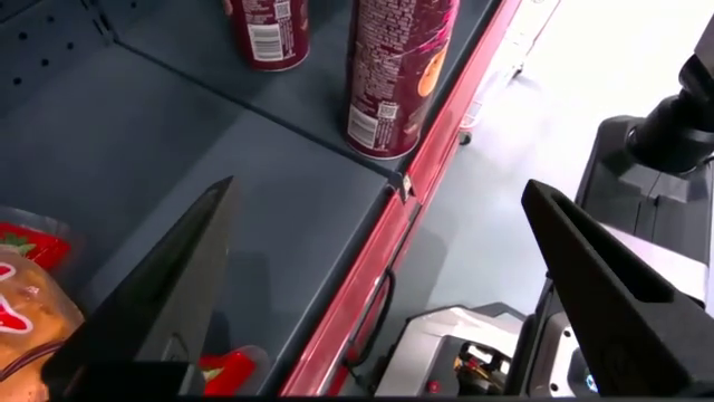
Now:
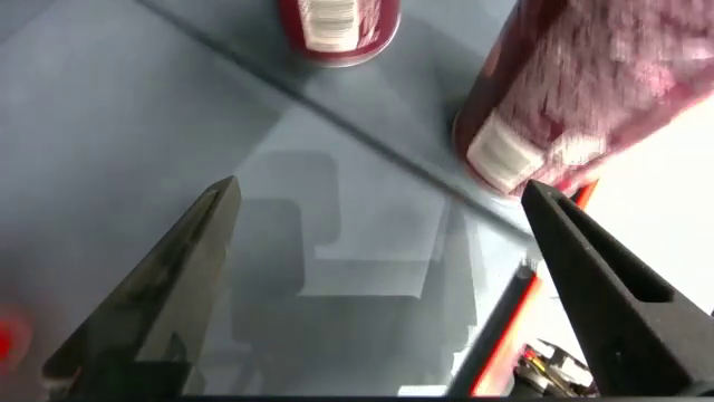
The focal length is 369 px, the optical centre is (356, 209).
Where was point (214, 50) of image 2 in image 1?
[191, 82]
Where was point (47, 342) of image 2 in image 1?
[89, 246]
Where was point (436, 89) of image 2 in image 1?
[331, 100]
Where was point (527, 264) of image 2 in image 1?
[386, 187]
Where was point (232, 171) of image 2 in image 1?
[206, 148]
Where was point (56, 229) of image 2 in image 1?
[90, 185]
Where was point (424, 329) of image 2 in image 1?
[328, 224]
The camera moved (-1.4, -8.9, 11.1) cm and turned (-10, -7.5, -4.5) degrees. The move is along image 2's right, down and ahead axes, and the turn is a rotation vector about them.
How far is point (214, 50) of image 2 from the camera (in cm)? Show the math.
In image 1: (191, 82)
Lens distortion: small
Without the rotation = (191, 82) rotated by (10, 7.5, 4.5) degrees = (249, 1)
Shift in y = 1 - 50 = -49 px
Pixels from centre = 1 - 209 = -208 px
Depth = (focal length * move down - pixels from centre * move ahead) / shift = (369 * (-8.9) - (-208) * 11.1) / (-49) = (-3284.1 - (-2308.8)) / (-49) = -975.3 / (-49) = 19.9 cm
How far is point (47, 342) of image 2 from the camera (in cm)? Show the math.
In image 1: (89, 246)
Lens distortion: small
Without the rotation = (89, 246) rotated by (10, 7.5, 4.5) degrees = (157, 163)
Shift in y = 163 - 342 = -179 px
Pixels from centre = 163 - 209 = -46 px
Depth = (focal length * move down - pixels from centre * move ahead) / shift = (369 * (-8.9) - (-46) * 11.1) / (-179) = (-3284.1 - (-510.6)) / (-179) = -2773.5 / (-179) = 15.5 cm
